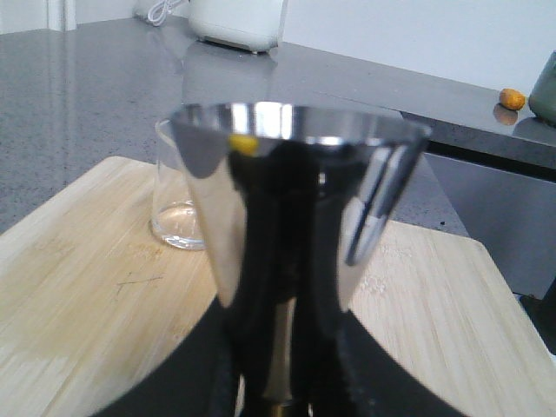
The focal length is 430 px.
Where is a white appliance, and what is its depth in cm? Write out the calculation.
Position in the image: (236, 17)
Edges: (189, 26), (282, 26)
Apparent size = 282 - 189 = 93 px
True size ≈ 21.0 cm
Distance = focal length * true size / apparent size = 430 * 21.0 / 93 = 97.1 cm
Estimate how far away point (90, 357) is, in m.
0.163
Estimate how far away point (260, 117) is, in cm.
12.5
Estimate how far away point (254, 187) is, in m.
0.062
